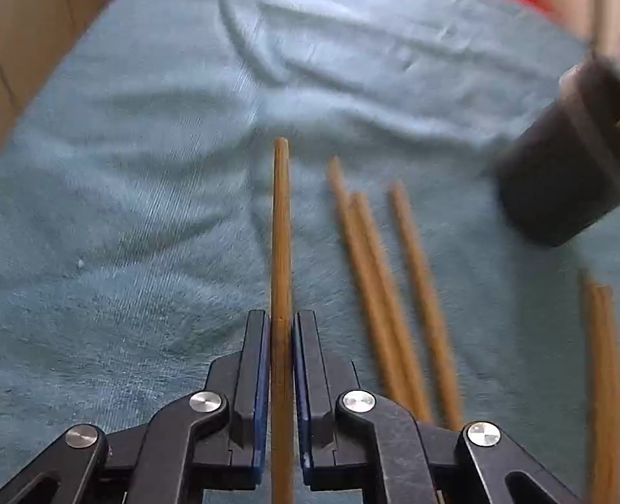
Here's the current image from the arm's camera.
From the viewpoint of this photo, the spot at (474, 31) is 0.336 m away.
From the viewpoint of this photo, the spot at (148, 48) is 0.226 m away.
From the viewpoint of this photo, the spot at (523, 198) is 0.218 m away.
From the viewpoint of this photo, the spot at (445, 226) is 0.218 m away.
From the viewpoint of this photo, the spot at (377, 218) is 0.209 m away.
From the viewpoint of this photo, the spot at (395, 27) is 0.301 m away.
